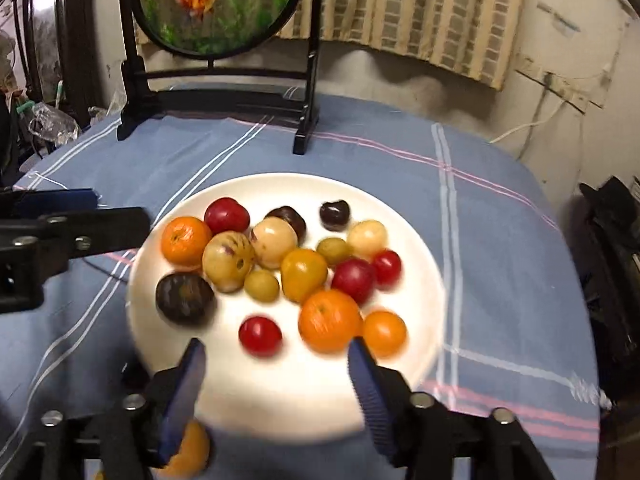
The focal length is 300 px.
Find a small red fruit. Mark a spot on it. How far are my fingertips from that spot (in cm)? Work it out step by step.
Where the fingertips would meet: pixel (281, 350), depth ≈ 12.9 cm
Small red fruit: pixel (260, 335), depth ≈ 19.1 cm
Forward = object depth − fingertip depth = 19.1 − 12.9 = 6.2 cm
Right of the fingertips ≈ -1.3 cm
Down from the fingertips ≈ 0.7 cm
Distance = √(forward² + right² + down²) = √(6.2² + (-1.3)² + 0.7²) = 6.4 cm
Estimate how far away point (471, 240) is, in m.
0.283
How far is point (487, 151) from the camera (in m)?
0.422
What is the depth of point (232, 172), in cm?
37.1
